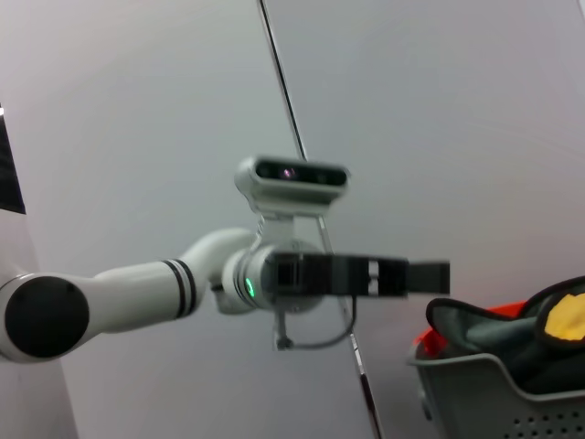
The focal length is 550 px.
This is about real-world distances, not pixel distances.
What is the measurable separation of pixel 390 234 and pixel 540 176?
206 mm

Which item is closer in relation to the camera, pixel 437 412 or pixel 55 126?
pixel 437 412

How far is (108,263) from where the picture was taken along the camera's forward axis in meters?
0.737

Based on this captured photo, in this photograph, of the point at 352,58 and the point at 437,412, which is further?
the point at 352,58

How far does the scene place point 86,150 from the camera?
752 mm

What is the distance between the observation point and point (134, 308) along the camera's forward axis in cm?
45.6

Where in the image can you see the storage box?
(484, 394)

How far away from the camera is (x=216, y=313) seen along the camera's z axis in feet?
2.344

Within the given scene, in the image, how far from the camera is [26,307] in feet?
1.298

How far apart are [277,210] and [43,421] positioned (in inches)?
81.88

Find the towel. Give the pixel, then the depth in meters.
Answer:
(498, 332), 0.486 meters

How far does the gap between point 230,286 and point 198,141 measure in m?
0.291

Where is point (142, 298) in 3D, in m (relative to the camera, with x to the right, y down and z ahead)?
(-0.129, 0.064, 0.460)

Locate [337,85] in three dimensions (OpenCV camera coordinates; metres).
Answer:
(0.051, -0.177, 0.724)

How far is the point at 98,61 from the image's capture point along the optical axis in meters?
0.755

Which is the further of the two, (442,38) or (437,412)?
(442,38)

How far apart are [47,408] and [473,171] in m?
2.065

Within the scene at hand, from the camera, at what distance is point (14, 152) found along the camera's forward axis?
2.542 ft

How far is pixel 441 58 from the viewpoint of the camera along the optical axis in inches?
28.56
